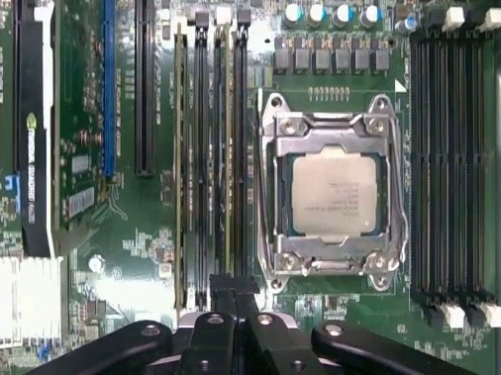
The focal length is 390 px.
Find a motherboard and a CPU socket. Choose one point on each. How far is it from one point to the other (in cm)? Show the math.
Motherboard: at (150, 100), depth ≈ 20.1 cm
CPU socket: at (329, 177), depth ≈ 19.8 cm
Gap in the image plane ≈ 9.8 cm
Depth gap = 20.1 - 19.8 = 0.3 cm
Total distance = √(gap in the image plane² + depth gap²) = √(9.8² + 0.3²) = 9.8 cm
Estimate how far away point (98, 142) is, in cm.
17.8
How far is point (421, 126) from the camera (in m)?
0.203
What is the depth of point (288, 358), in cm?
9.1
